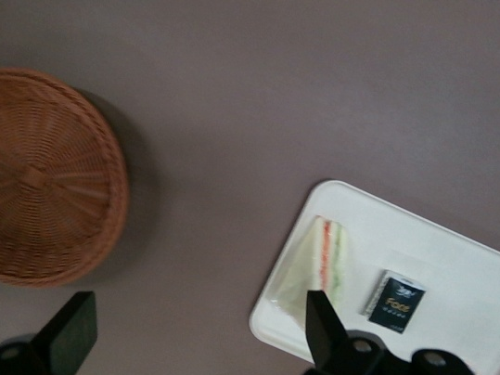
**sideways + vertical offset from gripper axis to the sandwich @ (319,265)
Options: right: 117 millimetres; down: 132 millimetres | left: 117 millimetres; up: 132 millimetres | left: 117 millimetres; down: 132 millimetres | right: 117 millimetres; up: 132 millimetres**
right: 117 millimetres; down: 132 millimetres

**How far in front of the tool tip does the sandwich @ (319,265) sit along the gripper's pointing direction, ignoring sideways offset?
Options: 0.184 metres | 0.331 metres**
0.331 metres

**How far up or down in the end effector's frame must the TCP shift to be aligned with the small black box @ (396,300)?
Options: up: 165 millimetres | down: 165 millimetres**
down: 165 millimetres

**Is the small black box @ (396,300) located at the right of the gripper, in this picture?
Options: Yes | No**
Yes

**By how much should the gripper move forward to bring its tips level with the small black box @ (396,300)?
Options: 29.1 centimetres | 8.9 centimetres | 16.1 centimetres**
29.1 centimetres

